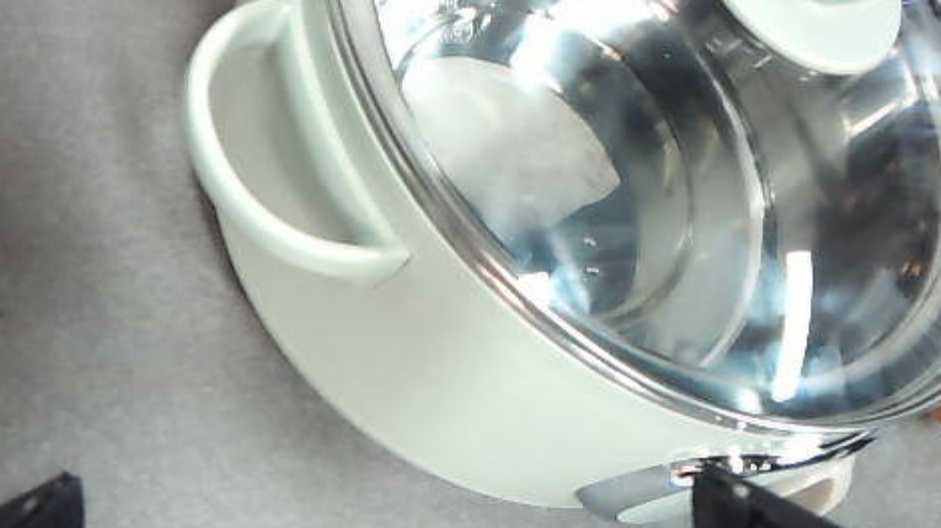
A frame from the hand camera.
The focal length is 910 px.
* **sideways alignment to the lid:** right: 140 millimeters
